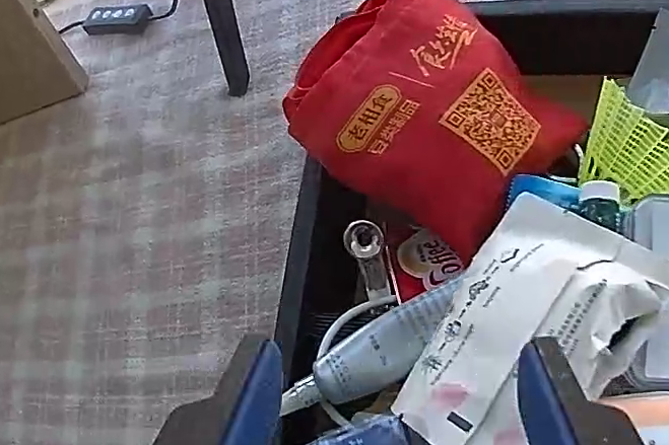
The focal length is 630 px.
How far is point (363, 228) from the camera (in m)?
0.26
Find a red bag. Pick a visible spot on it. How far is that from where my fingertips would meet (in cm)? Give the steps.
Where the fingertips would meet: pixel (399, 363), depth ≈ 12.9 cm
Red bag: pixel (432, 120), depth ≈ 23.9 cm
Forward = object depth − fingertip depth = 23.9 − 12.9 = 11.0 cm
Right of the fingertips ≈ 1.4 cm
Down from the fingertips ≈ -6.4 cm
Distance = √(forward² + right² + down²) = √(11.0² + 1.4² + (-6.4)²) = 12.8 cm
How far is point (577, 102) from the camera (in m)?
0.31
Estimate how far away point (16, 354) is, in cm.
32.8
